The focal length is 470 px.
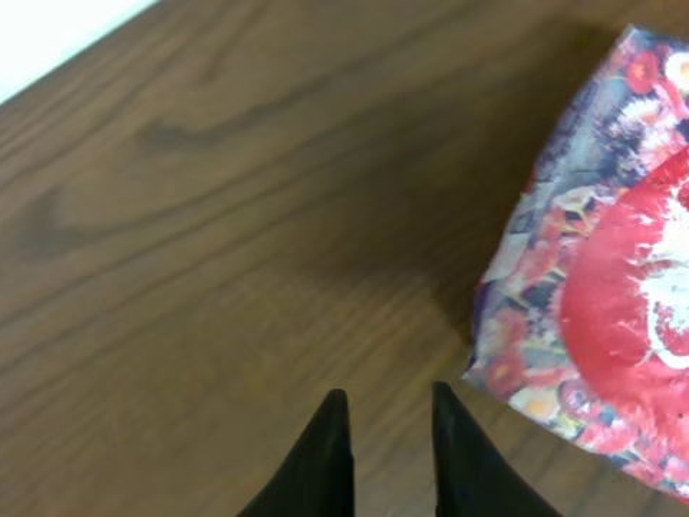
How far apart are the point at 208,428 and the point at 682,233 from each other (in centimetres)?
18.5

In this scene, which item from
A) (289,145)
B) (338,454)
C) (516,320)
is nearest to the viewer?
(338,454)

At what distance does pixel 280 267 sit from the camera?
205 millimetres

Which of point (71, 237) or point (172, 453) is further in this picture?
point (71, 237)

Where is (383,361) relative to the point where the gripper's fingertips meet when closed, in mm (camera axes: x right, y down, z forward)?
(10, 7, 93)

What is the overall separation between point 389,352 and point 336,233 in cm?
5.5

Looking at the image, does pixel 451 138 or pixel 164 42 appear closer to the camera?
pixel 451 138

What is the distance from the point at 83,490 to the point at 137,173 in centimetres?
14.1

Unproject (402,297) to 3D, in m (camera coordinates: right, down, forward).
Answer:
(0.024, 0.016, 0.191)

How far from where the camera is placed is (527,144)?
193 millimetres

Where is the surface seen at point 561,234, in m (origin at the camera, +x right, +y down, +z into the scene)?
(0.063, -0.007, 0.131)

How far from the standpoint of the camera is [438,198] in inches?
7.73

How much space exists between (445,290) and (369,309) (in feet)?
0.106

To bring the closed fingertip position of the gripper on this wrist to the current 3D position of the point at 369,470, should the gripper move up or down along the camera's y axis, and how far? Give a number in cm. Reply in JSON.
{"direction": "down", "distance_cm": 4.8}

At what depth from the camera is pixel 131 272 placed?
0.719 feet

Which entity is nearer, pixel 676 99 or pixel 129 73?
pixel 676 99

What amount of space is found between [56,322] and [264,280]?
0.101 m

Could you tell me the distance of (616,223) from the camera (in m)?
0.128

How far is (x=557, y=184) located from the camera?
13.6cm

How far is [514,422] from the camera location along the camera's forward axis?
173 millimetres

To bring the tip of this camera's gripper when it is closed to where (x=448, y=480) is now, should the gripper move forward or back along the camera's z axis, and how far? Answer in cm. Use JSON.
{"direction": "back", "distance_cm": 2.8}

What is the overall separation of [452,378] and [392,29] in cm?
16.0

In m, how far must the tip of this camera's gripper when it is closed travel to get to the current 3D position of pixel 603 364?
0.069

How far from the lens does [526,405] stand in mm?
128

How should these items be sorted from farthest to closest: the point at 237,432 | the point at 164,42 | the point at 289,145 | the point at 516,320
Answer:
the point at 164,42
the point at 289,145
the point at 237,432
the point at 516,320

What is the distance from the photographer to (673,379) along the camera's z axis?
11.4cm

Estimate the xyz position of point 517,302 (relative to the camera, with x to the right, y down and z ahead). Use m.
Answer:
(0.050, 0.013, 0.130)
